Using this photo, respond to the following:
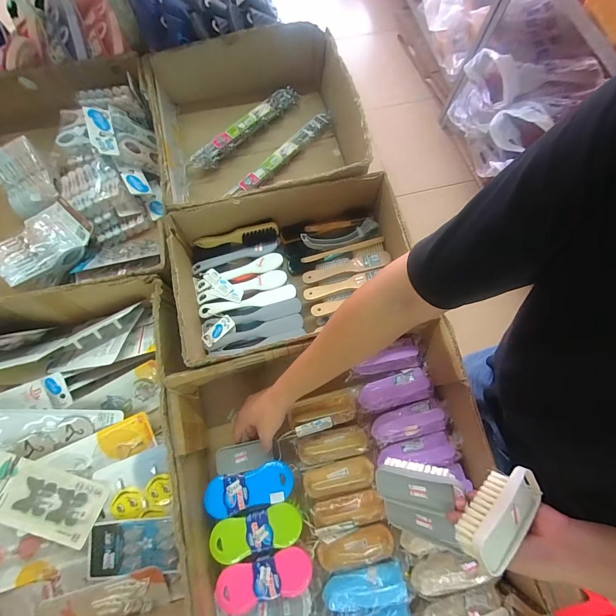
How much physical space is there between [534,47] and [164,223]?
5.673ft

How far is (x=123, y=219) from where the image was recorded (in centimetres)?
73.4

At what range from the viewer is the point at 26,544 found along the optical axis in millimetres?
511

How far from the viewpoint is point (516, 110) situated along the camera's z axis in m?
1.258

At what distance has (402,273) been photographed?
1.248ft

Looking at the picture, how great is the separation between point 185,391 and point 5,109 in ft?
2.761

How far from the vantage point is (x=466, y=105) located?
148.3cm

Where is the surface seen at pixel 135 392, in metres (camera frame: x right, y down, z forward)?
(-0.323, 0.159, 0.600)

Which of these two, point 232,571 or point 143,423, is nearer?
point 232,571

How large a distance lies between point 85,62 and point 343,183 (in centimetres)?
68.8

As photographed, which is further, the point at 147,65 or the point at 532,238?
the point at 147,65

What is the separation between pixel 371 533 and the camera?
21.76 inches

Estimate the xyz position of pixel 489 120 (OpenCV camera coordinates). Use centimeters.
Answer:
(77.6, -79.9, 136.6)

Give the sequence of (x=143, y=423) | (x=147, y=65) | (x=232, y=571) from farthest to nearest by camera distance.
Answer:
(x=147, y=65)
(x=143, y=423)
(x=232, y=571)

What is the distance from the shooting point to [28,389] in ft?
1.818

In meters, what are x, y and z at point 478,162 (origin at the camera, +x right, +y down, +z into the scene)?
(0.846, -0.720, 1.583)

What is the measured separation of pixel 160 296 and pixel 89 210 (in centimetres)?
29.7

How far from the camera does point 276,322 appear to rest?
2.153 ft

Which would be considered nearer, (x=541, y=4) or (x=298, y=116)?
(x=298, y=116)

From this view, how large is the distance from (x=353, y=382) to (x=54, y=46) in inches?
41.27

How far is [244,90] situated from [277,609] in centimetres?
115.3

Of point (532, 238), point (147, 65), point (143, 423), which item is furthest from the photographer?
point (147, 65)

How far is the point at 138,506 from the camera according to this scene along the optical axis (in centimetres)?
54.5
